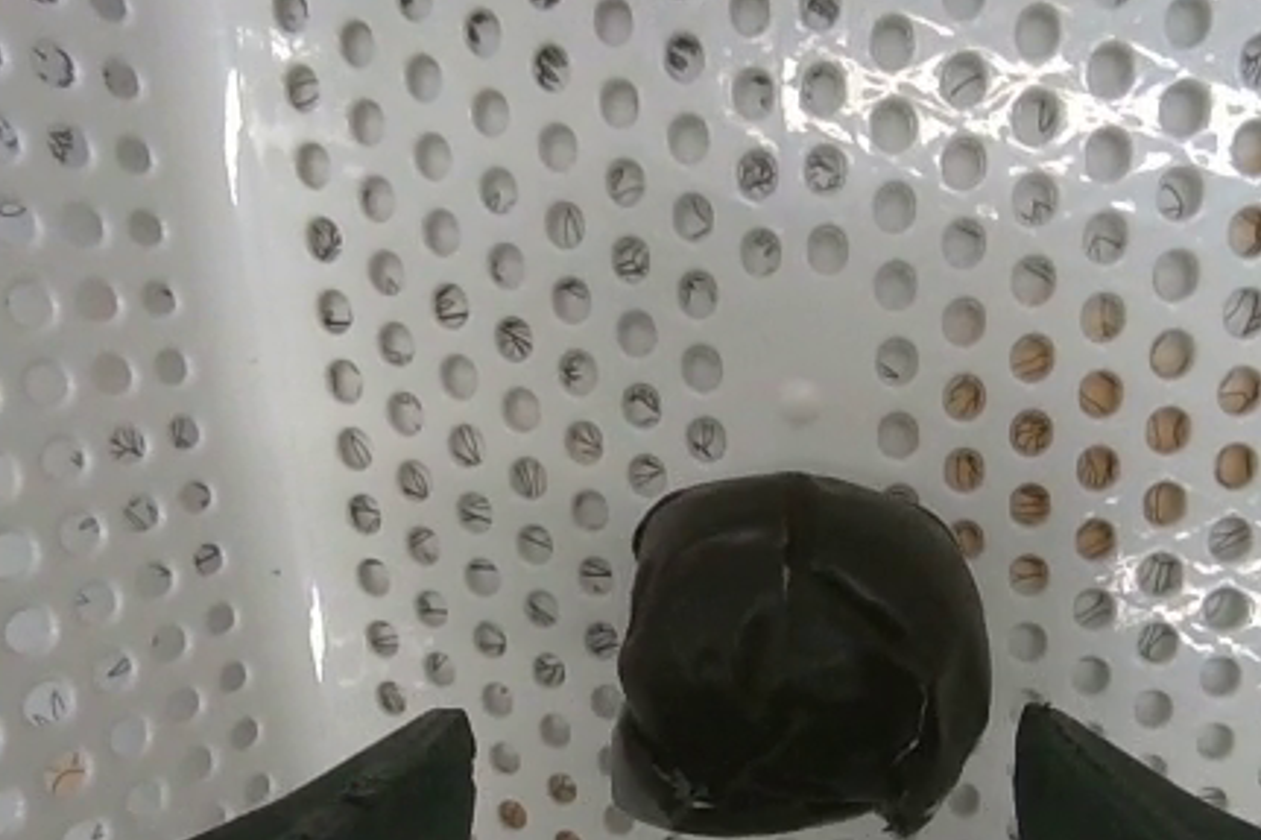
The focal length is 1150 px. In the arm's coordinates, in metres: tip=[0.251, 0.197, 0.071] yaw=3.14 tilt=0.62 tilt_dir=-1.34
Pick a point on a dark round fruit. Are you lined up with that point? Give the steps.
Dark round fruit: pixel (797, 651)
Spot straight below the gripper: (745, 730)
Error right in the picture ~ 0.006 m
Error up in the picture ~ 0.011 m
Picture right, in the arm's axes = (cos(yaw), sin(yaw)) = (cos(3.14), sin(3.14)) = (-1.000, 0.002)
Picture up, in the arm's axes = (-sin(yaw), cos(yaw)) = (-0.002, -1.000)
Move = error right * picture right + error up * picture up = 0.006 * (-1.000, 0.002) + 0.011 * (-0.002, -1.000) = (-0.006, -0.011) m
Goal = tip + move = (0.251, 0.197) + (-0.006, -0.011) = (0.245, 0.186) m
Length of the move = sqrt((-0.006)**2 + (-0.011)**2) = 0.013 m
Lined up (within 0.02 m)? 0.013 < 0.02, so yes
